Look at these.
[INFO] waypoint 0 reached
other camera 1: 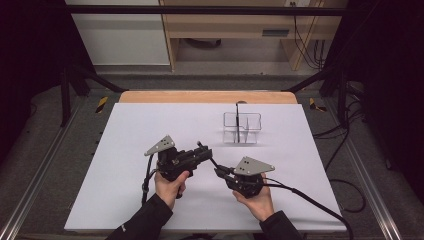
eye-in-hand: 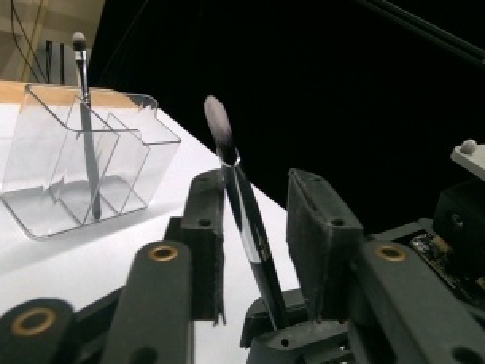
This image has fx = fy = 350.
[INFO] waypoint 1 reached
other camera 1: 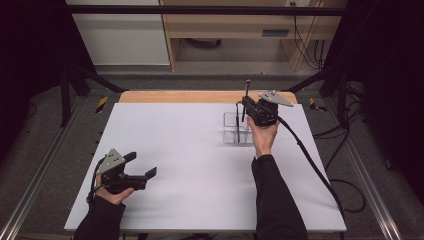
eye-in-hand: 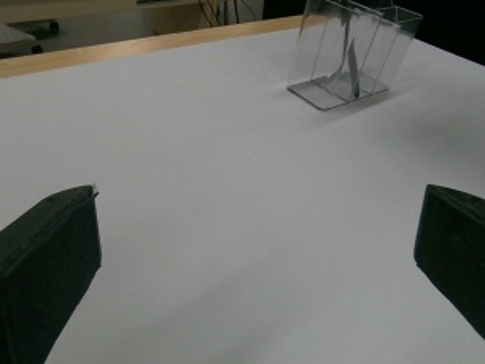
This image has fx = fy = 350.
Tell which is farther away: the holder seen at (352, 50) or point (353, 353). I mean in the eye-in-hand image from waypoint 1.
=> holder seen at (352, 50)
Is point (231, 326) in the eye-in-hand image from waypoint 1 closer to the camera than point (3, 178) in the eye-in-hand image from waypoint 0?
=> Yep
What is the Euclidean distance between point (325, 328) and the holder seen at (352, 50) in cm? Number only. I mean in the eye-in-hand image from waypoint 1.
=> 25
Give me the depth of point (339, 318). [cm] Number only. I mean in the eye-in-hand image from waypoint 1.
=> 20
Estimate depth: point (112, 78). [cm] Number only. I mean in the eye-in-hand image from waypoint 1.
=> 36
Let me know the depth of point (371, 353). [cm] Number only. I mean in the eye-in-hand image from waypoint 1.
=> 18
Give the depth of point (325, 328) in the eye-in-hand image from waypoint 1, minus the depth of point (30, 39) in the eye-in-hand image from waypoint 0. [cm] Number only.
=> -116
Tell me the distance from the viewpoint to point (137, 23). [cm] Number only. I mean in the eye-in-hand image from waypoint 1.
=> 214
